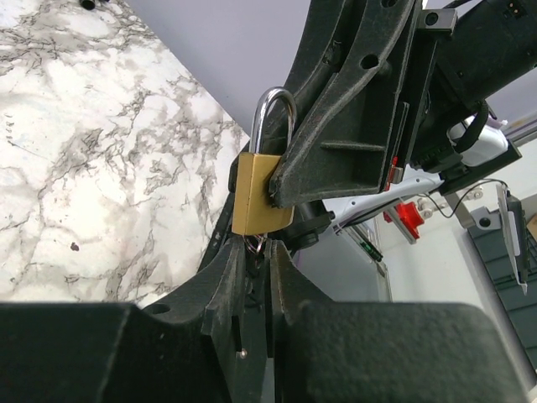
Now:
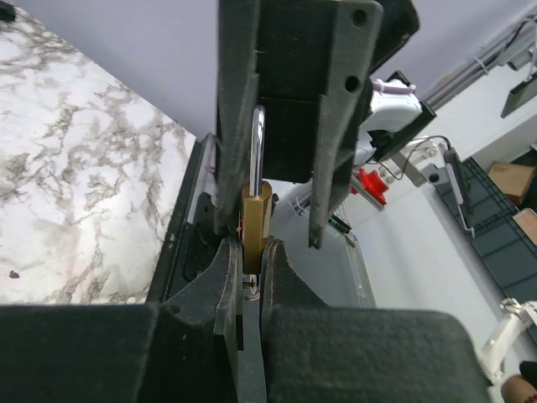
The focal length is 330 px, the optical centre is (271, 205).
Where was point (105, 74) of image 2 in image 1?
[177, 63]
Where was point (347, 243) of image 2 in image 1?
[378, 272]
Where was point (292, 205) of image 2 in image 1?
[331, 223]
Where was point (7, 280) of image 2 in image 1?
[67, 250]
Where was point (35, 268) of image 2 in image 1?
[94, 243]
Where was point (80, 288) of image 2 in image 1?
[131, 272]
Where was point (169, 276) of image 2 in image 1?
hidden
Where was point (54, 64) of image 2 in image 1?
[135, 47]
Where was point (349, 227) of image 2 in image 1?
[381, 256]
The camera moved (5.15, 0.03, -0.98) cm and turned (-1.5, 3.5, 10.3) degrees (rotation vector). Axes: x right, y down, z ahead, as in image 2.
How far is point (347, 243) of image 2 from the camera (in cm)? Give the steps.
Match in image 1: (378, 272)
Lens distortion: small
Without the rotation = (378, 272) rotated by (1.5, -3.5, -10.3) degrees = (365, 244)
Parallax in x = 365 - 347 = 18 px
Pixels from centre = 365 - 271 = 94 px
Depth = (focal length × move right - pixels from centre × move ahead) / parallax = (330 × 5.15 - 94 × (-0.98)) / 18 = (1699.5 - (-92.12)) / 18 = 1791.62 / 18 = 99.5 cm
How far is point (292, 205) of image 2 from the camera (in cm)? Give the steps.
Match in image 1: (331, 223)
Lens distortion: small
Without the rotation = (331, 223) rotated by (1.5, -3.5, -10.3) degrees = (312, 205)
Parallax in x = 312 - 292 = 20 px
Pixels from centre = 312 - 271 = 41 px
Depth = (focal length × move right - pixels from centre × move ahead) / parallax = (330 × 5.15 - 41 × (-0.98)) / 20 = (1699.5 - (-40.18)) / 20 = 1739.68 / 20 = 87.0 cm
